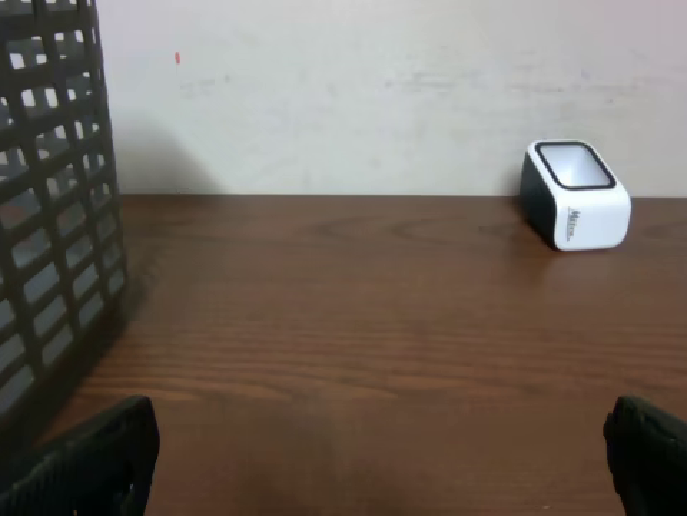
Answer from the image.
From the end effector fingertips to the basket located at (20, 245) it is 24.7 cm.
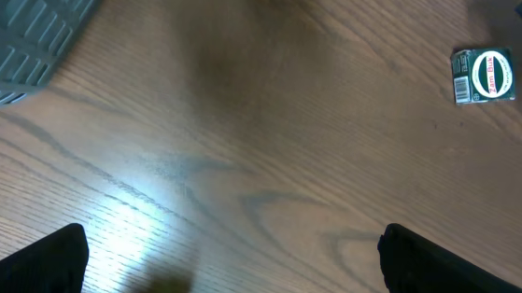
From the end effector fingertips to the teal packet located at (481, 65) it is 41.2 cm.
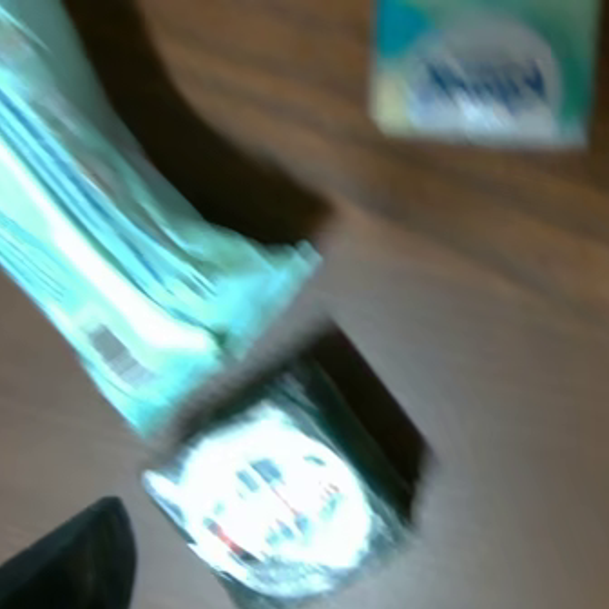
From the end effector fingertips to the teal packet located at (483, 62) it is 10.5 cm.
